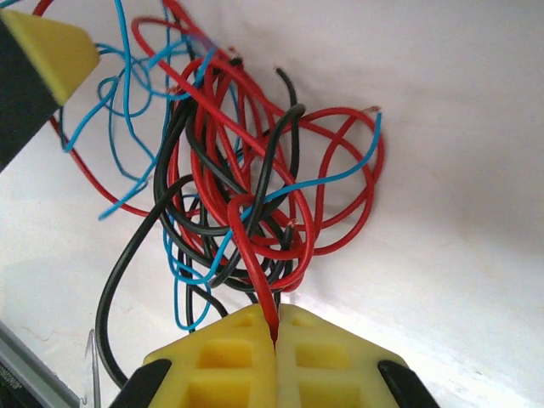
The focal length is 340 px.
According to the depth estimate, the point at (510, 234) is one hundred twenty-two millimetres from the camera.
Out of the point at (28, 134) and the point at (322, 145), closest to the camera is the point at (28, 134).
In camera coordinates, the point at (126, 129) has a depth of two hundred twenty-four millimetres.
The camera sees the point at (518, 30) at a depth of one hundred seventeen millimetres.
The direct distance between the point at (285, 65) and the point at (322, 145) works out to forty-five millimetres.
